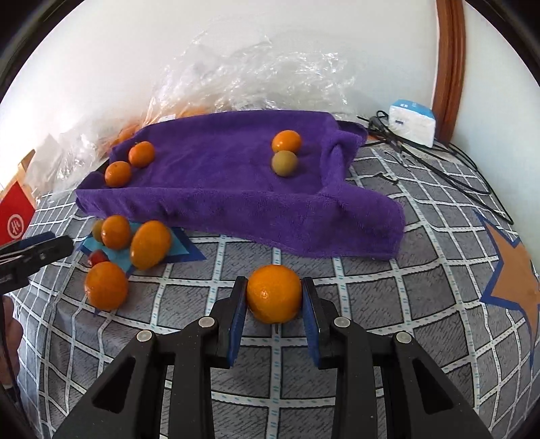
Which horizontal direction does the dull olive-brown small round fruit at (284,160) take toward the grey checked cloth at (426,293) in this image, right or left?
(A) right
(B) left
Answer:
A
Is the orange at (274,287) on the right-hand or left-hand side of the grey checked cloth at (426,293) in this picture?
(A) left
(B) right
Answer:
A
Suppose the dull olive-brown small round fruit at (284,160) doesn't move. Would the grey checked cloth at (426,293) have to travel farther from the camera or closer to the camera to reach it?
(A) farther
(B) closer
Answer:
A
So to get the deep purple fleecy towel at (211,177) to the orange at (274,287), are we moving it closer to the camera or farther from the camera?
(A) closer
(B) farther
Answer:
A
To get the grey checked cloth at (426,293) over to the deep purple fleecy towel at (211,177), would it have to go right or left in the image?
(A) left
(B) right
Answer:
A
For grasp planning: is the width of the dull olive-brown small round fruit at (284,160) less than 0.013 m?
(A) No
(B) Yes
Answer:
A
In the photo, compared with the deep purple fleecy towel at (211,177), is the grey checked cloth at (426,293) down or up?
(A) down
(B) up
Answer:
A
The direction from the grey checked cloth at (426,293) to the dull olive-brown small round fruit at (284,160) in the image: down or up?
(A) down
(B) up
Answer:
B
